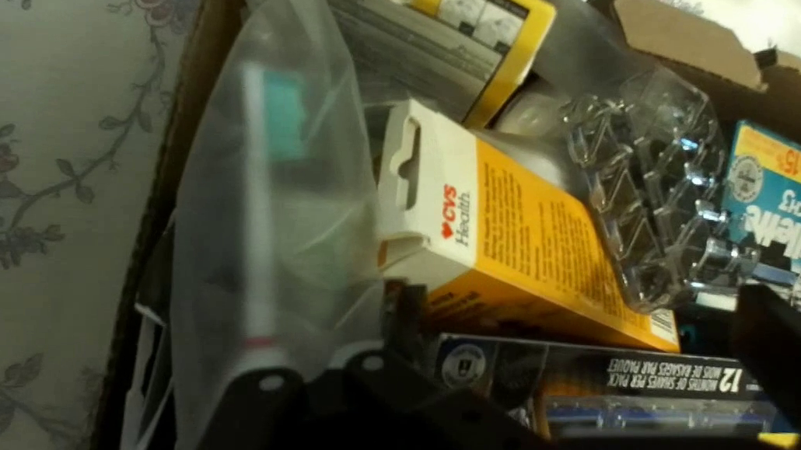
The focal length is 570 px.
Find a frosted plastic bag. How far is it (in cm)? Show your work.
Position in the image: (275, 299)
Edges: (177, 211), (375, 201)
Size in the image = sqrt((375 - 177)^2 + (211 - 201)^2) = 198 px
Real size: about 4.5 cm
Distance from the camera = focal length * real size / size in the image = 570 * 4.5 / 198 = 13.0 cm
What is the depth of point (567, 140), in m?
0.224
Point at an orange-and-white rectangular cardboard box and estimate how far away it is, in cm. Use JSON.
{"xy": [487, 233], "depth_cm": 16.6}
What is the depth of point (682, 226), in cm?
20.2
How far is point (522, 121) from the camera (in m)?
0.218
